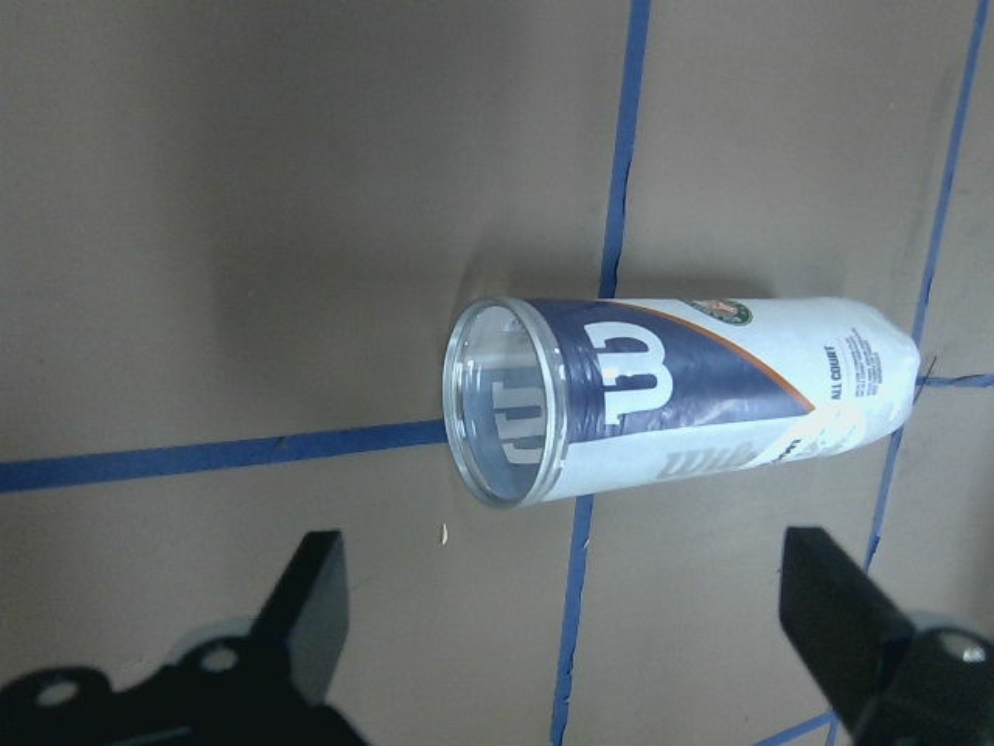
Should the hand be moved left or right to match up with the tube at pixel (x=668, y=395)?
right
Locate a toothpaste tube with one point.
not visible
